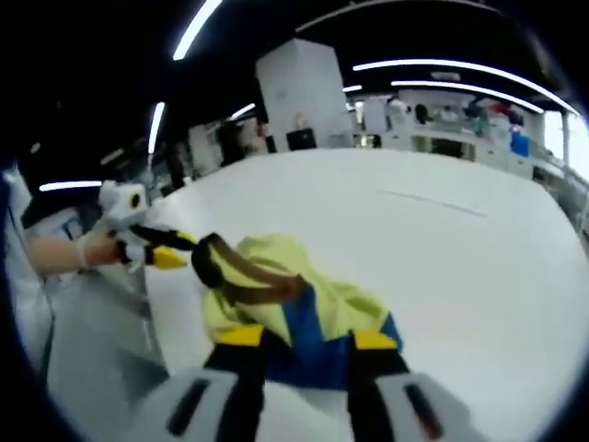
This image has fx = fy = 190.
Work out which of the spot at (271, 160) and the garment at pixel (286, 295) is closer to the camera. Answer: garment at pixel (286, 295)
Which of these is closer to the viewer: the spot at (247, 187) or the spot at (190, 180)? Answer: spot at (247, 187)
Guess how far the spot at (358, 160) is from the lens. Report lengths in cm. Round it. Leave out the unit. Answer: 80
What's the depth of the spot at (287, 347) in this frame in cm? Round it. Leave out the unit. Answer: 16
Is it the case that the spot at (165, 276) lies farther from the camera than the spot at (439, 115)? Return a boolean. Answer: False
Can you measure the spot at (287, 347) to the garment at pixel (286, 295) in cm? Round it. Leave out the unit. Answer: 5
